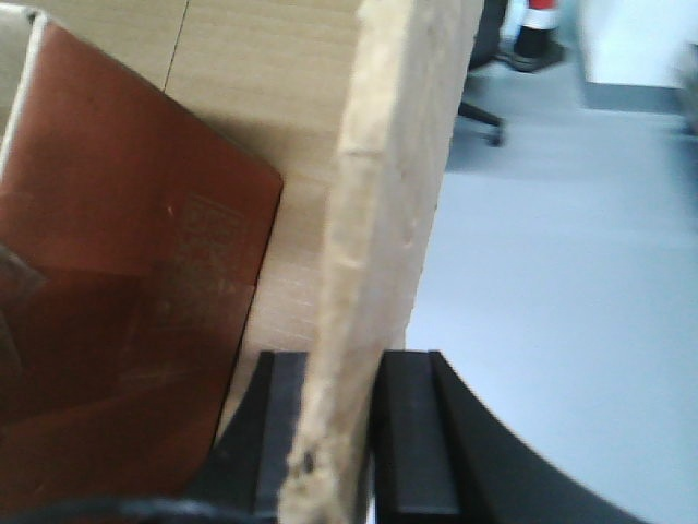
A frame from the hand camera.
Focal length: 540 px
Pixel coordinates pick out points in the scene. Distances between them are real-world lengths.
point (331, 304)–point (277, 170) distance:
217 millimeters
extra depth of point (27, 255) over point (468, 390):
102 millimeters
point (277, 170) distance to camera:
290 millimeters
dist point (468, 390) to point (27, 255):
172 millimeters
depth reading for point (266, 253):
288 millimeters
camera depth of point (577, 408):
1145 millimeters
point (635, 393) depth (from camera):
1162 millimeters
point (331, 304) distance from lens:
82 millimeters
